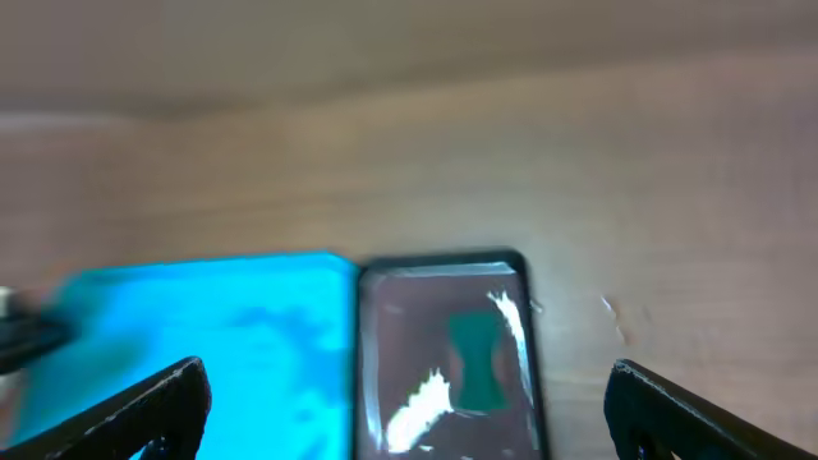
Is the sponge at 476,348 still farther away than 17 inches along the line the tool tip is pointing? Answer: Nope
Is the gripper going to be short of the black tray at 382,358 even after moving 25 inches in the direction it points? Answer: Nope
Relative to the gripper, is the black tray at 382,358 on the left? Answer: Yep
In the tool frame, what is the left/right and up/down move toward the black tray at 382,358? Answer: Left by 1.0 inches, down by 9.7 inches
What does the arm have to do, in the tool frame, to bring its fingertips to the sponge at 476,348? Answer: Right by 2.9 inches, down by 8.9 inches, forward by 10.8 inches
